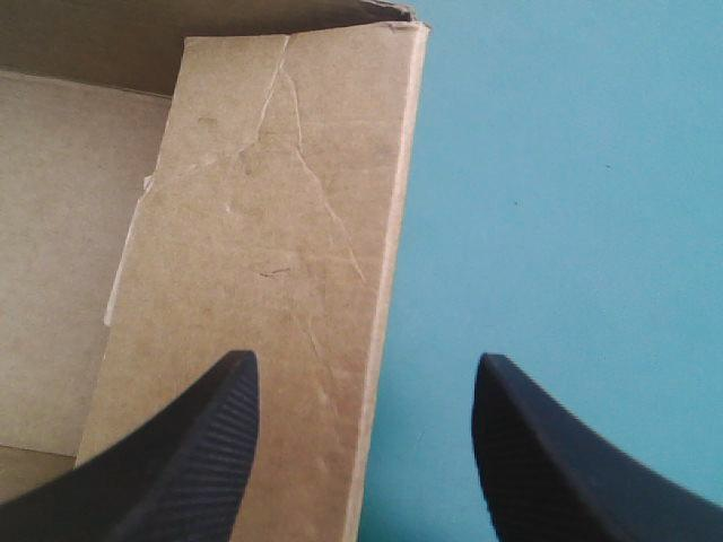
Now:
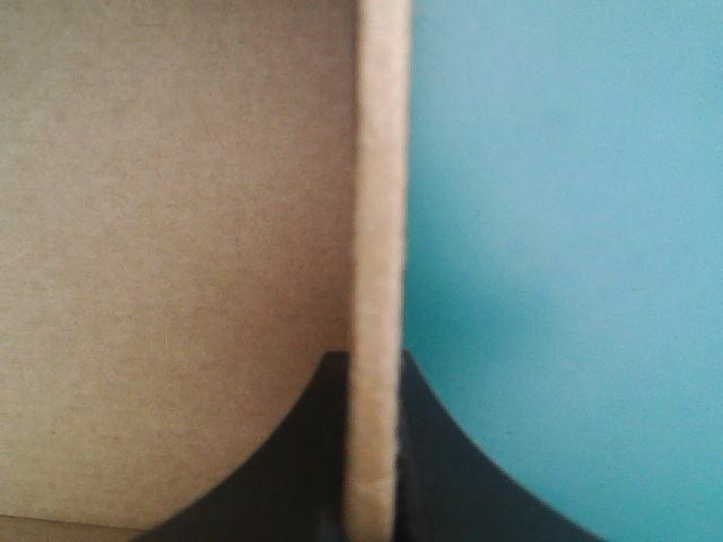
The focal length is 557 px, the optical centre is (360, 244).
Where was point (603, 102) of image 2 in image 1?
[457, 217]
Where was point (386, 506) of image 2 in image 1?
moved
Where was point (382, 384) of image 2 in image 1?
moved
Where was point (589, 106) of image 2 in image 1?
[450, 219]
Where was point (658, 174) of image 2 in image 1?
[491, 255]
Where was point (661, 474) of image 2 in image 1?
hidden
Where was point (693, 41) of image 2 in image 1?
[500, 185]
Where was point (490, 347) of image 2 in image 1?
[407, 365]
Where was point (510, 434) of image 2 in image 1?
[424, 425]
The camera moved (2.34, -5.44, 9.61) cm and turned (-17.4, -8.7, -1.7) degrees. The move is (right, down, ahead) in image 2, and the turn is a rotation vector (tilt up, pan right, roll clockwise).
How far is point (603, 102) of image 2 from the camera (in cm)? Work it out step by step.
Same point in image 1: (457, 217)
Lens distortion: small
With the camera's turn undone = (457, 217) rotated by (17.4, 8.7, 1.7) degrees = (561, 39)
Parallax in y = 39 - 102 = -63 px
Pixels from centre = 39 - 244 = -205 px
Depth = (focal length * move down - pixels from centre * move ahead) / parallax = (557 * (-5.44) - (-205) * 9.61) / (-63) = (-3030.08 - (-1970.05)) / (-63) = -1060.03 / (-63) = 16.8 cm
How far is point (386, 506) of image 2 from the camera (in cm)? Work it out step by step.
Same point in image 1: it moved, so can't triangulate
Depth by eye ≈ 6.7 cm
